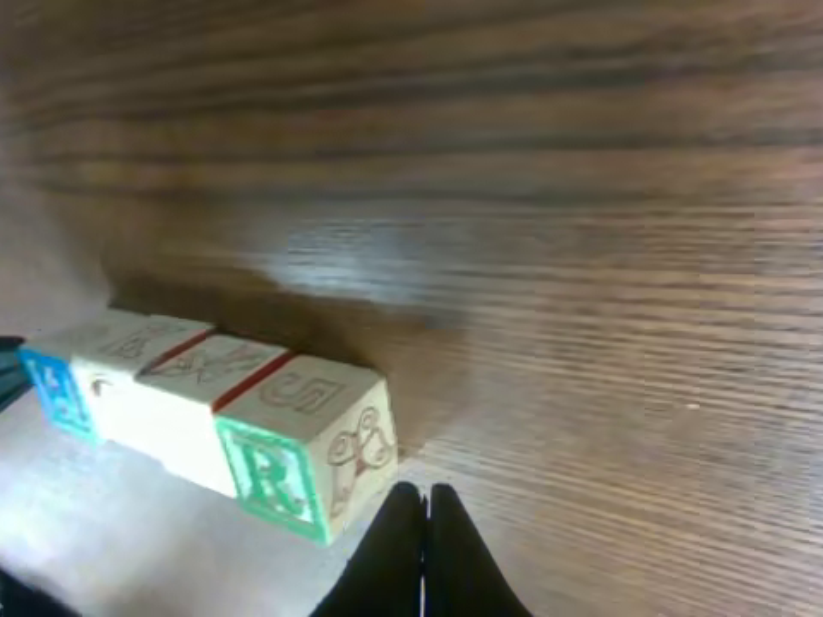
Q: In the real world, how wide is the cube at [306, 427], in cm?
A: The real-world width of the cube at [306, 427] is close to 4.3 centimeters.
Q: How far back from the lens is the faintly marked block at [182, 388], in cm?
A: Seen from the camera, the faintly marked block at [182, 388] lies at a depth of 13.6 centimeters.
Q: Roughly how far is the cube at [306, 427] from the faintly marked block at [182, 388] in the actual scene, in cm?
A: In the real scene, the cube at [306, 427] and the faintly marked block at [182, 388] are separated by 3.7 centimeters, point to point.
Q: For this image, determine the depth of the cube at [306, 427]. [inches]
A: The cube at [306, 427] is at a depth of 4.8 inches.
